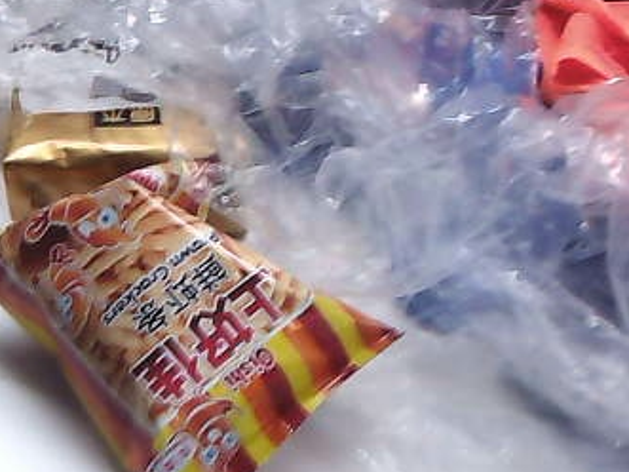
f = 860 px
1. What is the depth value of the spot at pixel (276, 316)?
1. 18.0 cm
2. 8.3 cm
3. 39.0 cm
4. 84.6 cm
3
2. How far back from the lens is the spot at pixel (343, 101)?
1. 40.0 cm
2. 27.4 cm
1
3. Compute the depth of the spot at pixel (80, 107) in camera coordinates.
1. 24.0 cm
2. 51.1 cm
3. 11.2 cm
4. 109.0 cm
2
